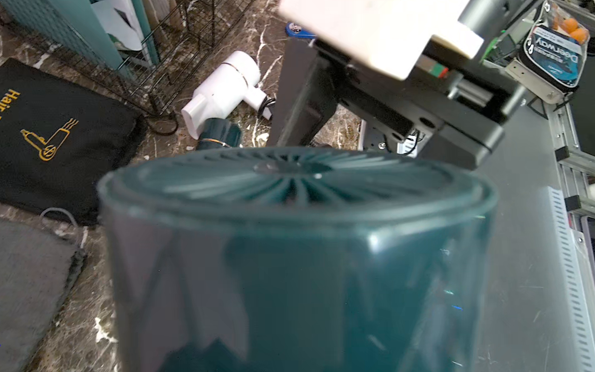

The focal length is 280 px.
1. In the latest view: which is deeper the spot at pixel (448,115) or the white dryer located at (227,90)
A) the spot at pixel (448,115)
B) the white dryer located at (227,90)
B) the white dryer located at (227,90)
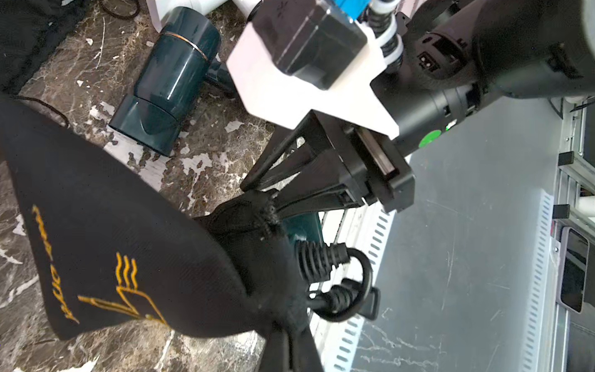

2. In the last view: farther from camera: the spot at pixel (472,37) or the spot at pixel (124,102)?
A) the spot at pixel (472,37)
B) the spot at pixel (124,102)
B) the spot at pixel (124,102)
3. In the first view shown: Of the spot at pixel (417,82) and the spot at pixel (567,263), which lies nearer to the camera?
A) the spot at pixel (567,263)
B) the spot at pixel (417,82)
B) the spot at pixel (417,82)
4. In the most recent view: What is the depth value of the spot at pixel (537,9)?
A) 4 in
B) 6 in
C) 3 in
A) 4 in
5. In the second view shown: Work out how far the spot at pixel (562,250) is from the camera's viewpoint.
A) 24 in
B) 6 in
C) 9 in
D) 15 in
A) 24 in
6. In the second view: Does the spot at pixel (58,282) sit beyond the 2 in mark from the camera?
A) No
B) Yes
B) Yes
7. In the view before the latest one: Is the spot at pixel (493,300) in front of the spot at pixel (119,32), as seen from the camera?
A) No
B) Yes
A) No
